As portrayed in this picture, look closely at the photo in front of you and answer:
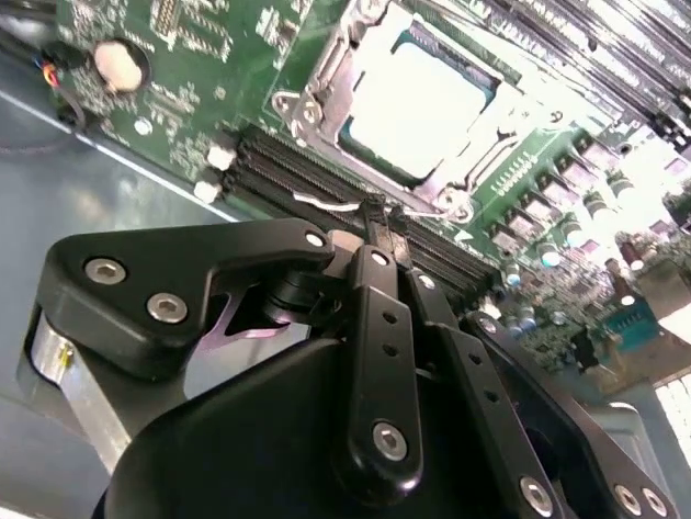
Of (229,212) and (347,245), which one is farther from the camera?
(229,212)

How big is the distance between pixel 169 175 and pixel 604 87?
19.1 cm

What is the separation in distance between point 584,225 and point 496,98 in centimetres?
7.5

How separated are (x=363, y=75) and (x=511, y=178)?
7.7 centimetres

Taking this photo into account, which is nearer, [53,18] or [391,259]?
[391,259]

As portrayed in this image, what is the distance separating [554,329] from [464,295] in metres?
0.057

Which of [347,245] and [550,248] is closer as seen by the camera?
[347,245]

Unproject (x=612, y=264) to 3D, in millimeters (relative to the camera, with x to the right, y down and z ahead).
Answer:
(126, 3, 206)

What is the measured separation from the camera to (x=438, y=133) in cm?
17.2

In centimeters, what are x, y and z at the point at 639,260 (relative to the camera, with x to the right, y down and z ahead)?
(12.9, 0.0, 19.1)

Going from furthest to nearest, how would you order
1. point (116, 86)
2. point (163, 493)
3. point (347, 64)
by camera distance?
point (116, 86)
point (347, 64)
point (163, 493)

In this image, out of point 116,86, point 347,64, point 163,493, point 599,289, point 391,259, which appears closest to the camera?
point 163,493

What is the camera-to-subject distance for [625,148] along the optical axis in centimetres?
17.2

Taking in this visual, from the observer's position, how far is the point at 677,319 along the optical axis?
18.5 centimetres

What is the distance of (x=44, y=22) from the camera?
0.614ft

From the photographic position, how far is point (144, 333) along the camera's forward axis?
2.55 inches

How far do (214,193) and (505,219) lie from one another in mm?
133

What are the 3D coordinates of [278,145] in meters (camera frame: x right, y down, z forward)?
(-0.030, -0.051, 0.193)

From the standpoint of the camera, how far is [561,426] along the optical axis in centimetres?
9.2

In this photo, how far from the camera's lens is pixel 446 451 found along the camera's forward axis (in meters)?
0.075

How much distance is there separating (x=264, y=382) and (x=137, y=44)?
168 mm

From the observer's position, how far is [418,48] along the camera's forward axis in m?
0.155

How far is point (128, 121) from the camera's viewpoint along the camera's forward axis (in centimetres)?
20.0
